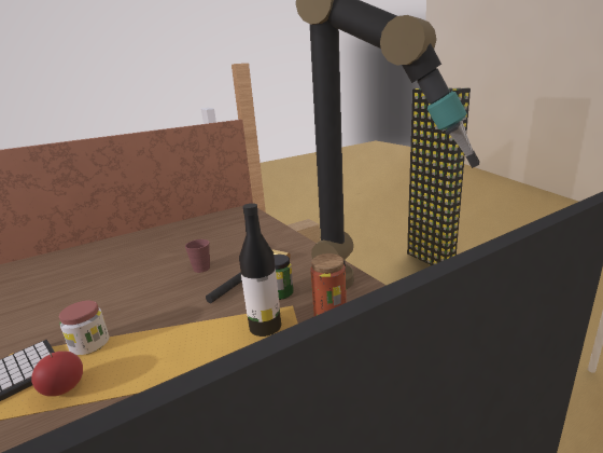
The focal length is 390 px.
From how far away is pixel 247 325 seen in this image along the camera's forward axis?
0.924 meters

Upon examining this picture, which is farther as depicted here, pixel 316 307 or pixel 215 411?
pixel 316 307

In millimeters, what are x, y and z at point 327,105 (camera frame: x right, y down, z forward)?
(60, -274, 867)

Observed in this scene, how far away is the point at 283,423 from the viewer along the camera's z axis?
1.015 ft

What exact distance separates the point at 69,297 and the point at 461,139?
110.2 cm

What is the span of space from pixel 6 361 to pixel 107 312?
22.6 cm

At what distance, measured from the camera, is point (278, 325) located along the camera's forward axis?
2.926 ft

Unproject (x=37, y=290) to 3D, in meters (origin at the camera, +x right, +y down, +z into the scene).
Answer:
(-0.778, 0.189, 1.165)

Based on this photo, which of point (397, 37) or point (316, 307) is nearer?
point (397, 37)

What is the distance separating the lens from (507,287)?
438 mm

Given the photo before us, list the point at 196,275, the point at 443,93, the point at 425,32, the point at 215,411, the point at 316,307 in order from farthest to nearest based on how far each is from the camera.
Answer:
the point at 196,275 > the point at 316,307 > the point at 443,93 > the point at 425,32 > the point at 215,411

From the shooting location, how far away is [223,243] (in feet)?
4.544

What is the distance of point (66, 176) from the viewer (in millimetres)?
1377

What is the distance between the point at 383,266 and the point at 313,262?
69.69 inches

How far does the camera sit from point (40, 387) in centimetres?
72.7

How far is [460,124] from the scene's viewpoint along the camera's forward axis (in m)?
0.736

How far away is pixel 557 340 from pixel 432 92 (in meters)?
0.478
